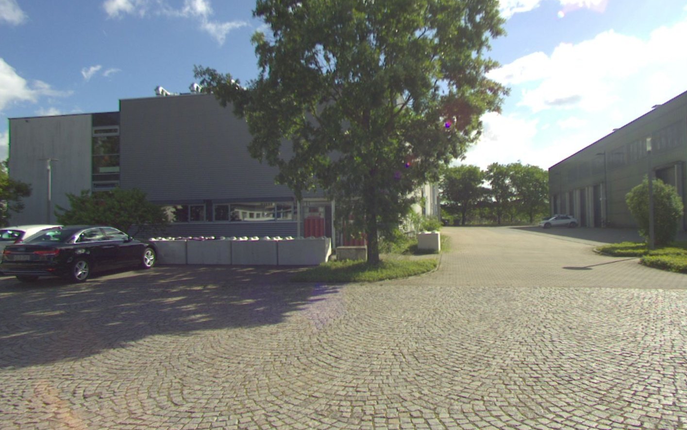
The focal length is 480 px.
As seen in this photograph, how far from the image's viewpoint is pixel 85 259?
43.2ft

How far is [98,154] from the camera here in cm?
3105

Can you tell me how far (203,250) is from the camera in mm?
16383

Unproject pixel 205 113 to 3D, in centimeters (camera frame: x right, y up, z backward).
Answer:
(-808, 580, -2855)

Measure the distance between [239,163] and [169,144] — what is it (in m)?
4.62

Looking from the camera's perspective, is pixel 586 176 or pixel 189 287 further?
pixel 586 176

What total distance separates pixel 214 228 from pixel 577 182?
5588cm

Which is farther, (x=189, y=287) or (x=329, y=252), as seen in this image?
(x=329, y=252)

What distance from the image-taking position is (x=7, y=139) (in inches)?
1241

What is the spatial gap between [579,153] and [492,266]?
57971mm

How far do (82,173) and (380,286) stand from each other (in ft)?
85.5

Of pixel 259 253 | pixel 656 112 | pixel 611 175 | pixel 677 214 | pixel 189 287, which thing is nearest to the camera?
pixel 189 287

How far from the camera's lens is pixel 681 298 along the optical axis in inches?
339

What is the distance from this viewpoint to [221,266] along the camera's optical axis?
53.2 feet

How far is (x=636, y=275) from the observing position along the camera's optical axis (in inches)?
465

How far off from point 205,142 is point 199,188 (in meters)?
2.60

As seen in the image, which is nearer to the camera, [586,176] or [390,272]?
[390,272]

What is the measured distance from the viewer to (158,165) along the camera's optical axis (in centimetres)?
2921

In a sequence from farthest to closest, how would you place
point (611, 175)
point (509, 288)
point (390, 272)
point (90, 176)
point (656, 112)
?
point (611, 175), point (656, 112), point (90, 176), point (390, 272), point (509, 288)

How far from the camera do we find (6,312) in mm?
9244

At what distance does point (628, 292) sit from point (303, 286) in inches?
268

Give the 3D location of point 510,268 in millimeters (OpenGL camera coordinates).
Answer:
(4785, -1482, -13786)

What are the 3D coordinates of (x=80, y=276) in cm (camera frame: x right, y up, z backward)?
(-681, -153, -1282)
